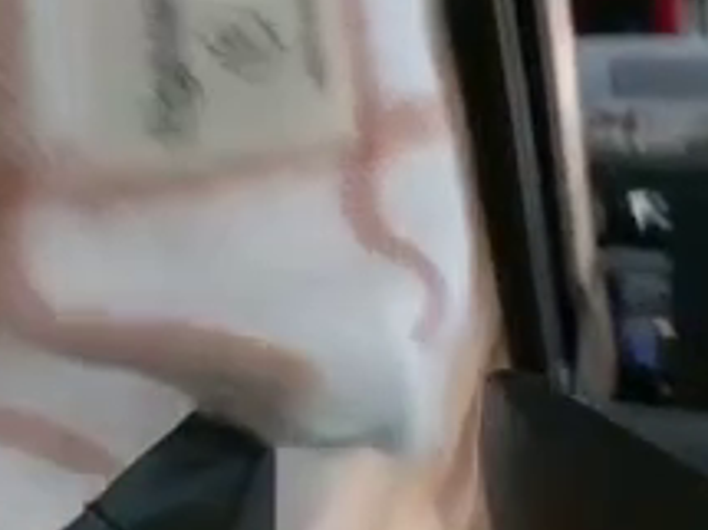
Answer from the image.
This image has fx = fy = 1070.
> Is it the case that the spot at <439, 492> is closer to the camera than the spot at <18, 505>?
no
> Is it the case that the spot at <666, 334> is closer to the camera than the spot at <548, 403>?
no
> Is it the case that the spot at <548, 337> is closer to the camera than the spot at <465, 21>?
no
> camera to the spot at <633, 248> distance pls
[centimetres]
It's about 230.2cm away.
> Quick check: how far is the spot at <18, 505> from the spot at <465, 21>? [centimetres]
I get 29.3cm.
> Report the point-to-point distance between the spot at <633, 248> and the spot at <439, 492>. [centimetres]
Just about 192.8cm.
